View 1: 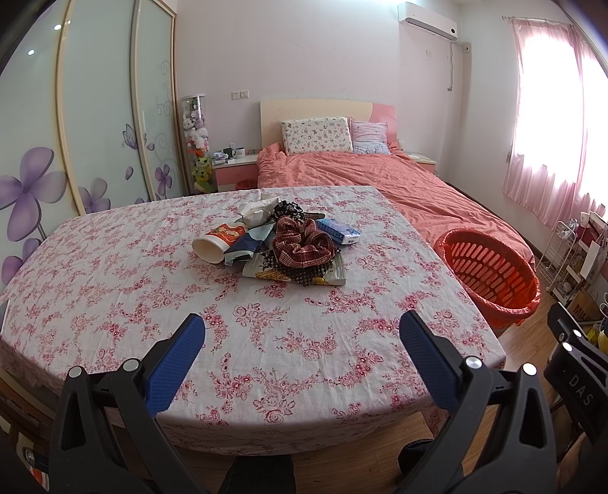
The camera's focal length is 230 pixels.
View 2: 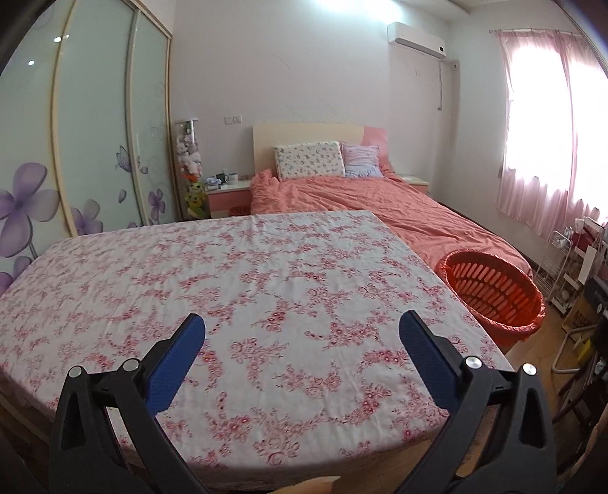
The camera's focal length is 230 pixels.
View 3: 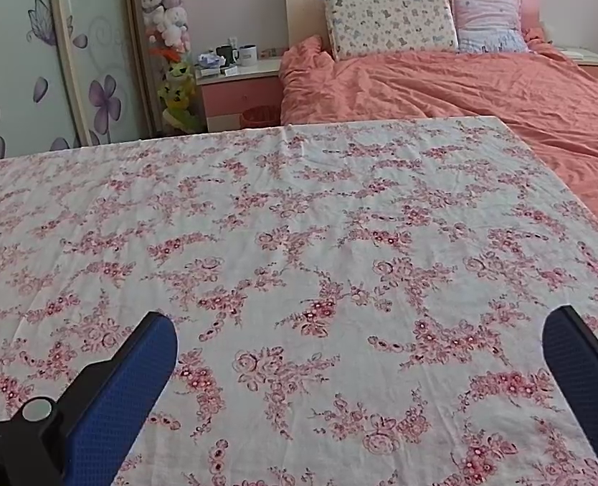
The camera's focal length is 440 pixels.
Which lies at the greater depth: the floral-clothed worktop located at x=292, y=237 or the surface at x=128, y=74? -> the surface at x=128, y=74
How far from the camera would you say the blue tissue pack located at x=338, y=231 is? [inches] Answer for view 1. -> 15.6 inches
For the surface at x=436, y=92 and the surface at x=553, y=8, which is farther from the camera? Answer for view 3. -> the surface at x=553, y=8
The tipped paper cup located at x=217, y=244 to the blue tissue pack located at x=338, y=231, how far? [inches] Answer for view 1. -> 7.9 inches
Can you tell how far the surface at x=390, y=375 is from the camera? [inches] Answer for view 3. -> 11.0 inches
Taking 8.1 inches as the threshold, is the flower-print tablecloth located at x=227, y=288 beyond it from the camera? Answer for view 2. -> yes
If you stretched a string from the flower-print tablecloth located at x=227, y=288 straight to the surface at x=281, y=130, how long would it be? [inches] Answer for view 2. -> 85.6 inches
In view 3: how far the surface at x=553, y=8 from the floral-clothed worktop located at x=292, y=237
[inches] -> 109.7 inches
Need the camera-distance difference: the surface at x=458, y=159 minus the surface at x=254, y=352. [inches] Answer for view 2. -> 88.5 inches
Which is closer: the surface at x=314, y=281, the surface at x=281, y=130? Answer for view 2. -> the surface at x=314, y=281
